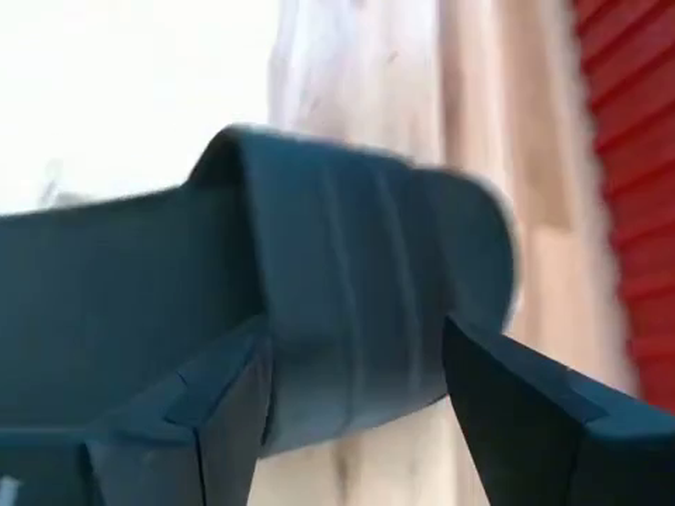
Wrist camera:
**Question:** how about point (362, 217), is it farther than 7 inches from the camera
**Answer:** No.

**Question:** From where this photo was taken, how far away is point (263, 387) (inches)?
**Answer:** About 3.6 inches.

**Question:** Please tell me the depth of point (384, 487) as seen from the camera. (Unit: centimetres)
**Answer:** About 18.5 centimetres.

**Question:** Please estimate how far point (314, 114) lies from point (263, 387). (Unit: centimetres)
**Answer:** About 16.4 centimetres.

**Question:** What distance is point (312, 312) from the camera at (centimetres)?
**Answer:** About 13.0 centimetres.

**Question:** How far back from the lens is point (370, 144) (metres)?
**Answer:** About 0.234 metres.

